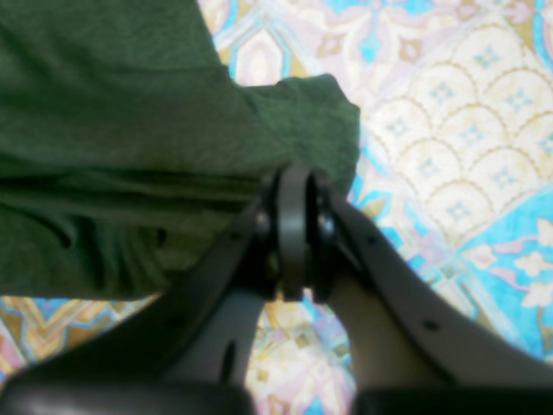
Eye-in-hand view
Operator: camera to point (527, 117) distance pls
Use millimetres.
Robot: 157 mm
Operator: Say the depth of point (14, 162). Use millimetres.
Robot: 191 mm
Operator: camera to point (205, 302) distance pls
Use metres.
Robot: 0.06 m
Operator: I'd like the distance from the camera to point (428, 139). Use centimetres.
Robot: 17 cm
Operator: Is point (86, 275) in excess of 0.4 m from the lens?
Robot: Nope
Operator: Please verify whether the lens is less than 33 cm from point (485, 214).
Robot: Yep
